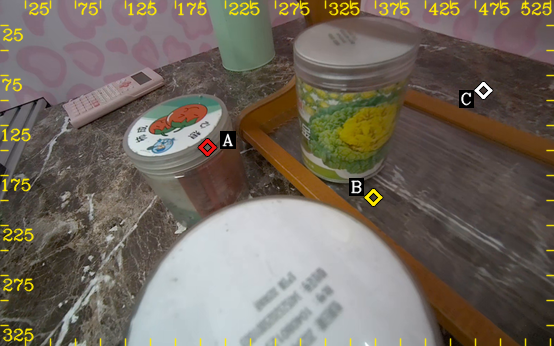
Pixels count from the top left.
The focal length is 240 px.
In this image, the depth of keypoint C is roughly 31.4 centimetres.
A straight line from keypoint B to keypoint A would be 15.5 centimetres long.
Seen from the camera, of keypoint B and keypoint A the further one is keypoint B.
